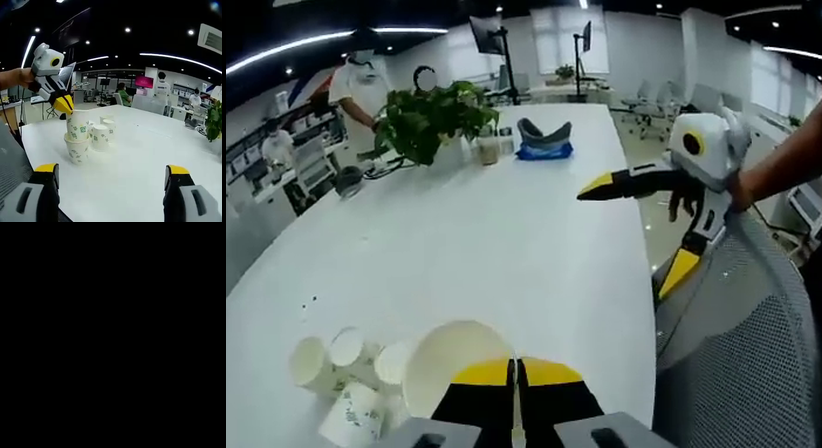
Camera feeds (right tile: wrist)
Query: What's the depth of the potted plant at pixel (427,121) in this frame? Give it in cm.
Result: 60.7 centimetres
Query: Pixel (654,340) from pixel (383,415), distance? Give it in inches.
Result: 13.7 inches
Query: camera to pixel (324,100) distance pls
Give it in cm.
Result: 247.7 centimetres
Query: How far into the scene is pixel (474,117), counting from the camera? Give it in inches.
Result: 27.0 inches
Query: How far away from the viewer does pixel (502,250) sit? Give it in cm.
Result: 43.1 centimetres
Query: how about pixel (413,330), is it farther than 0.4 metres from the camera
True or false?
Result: false
